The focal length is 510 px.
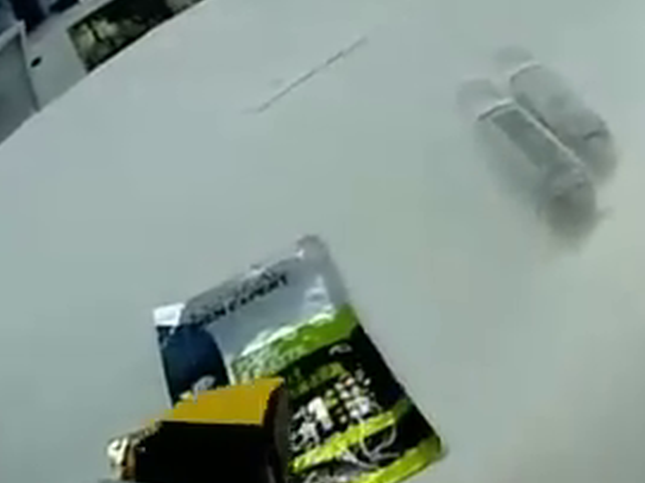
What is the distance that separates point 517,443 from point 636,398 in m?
0.051

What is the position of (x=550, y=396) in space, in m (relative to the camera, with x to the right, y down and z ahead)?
(0.088, 0.067, 0.186)

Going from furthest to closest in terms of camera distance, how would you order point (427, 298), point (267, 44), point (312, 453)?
point (267, 44)
point (427, 298)
point (312, 453)

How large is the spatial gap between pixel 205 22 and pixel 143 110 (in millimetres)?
287

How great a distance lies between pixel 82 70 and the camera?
204.6cm

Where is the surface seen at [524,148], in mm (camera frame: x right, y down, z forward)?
(107, -49, 250)

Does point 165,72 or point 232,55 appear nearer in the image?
point 232,55

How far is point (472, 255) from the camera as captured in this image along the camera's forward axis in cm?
25.4

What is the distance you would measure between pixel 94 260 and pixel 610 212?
0.386 m

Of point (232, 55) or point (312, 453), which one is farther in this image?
point (232, 55)

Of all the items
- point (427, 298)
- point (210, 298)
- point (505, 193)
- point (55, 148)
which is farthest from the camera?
point (55, 148)

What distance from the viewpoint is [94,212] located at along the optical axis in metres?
0.458

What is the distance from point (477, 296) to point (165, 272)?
0.218m

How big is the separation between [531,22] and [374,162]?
0.218 metres

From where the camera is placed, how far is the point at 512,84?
0.981 ft

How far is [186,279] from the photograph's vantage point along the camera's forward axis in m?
0.335

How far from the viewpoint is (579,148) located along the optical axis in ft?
0.804

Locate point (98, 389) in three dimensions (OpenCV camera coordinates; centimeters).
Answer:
(-15.1, 9.9, 29.8)

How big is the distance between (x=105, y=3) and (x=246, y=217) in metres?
2.258

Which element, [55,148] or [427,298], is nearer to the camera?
[427,298]

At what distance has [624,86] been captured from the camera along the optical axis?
29.1 centimetres

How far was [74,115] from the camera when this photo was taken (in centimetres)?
72.9

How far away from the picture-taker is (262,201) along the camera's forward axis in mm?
361
